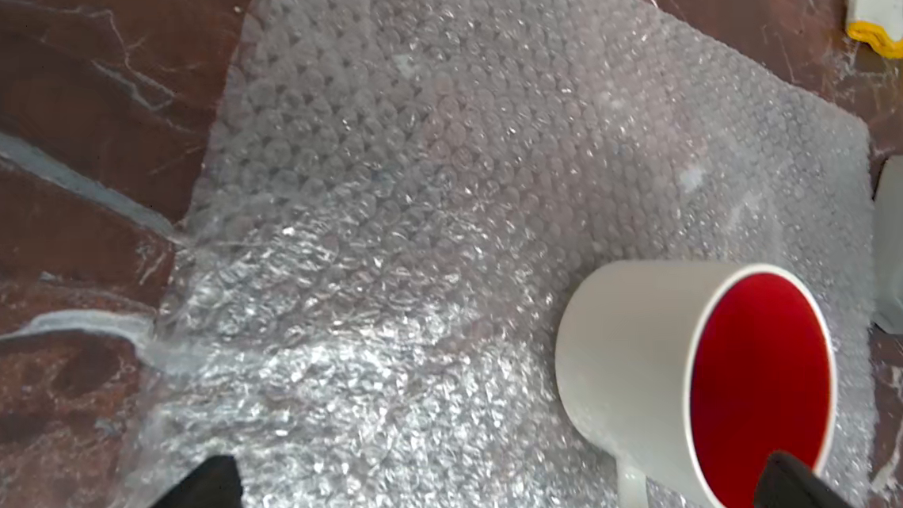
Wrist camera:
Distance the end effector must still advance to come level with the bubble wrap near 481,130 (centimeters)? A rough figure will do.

Around 16 centimeters.

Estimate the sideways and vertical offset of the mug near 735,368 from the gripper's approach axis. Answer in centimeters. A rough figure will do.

11 centimeters right; 10 centimeters down.

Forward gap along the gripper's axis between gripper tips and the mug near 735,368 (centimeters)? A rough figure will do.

Around 12 centimeters.

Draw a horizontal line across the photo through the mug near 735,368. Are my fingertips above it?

No.

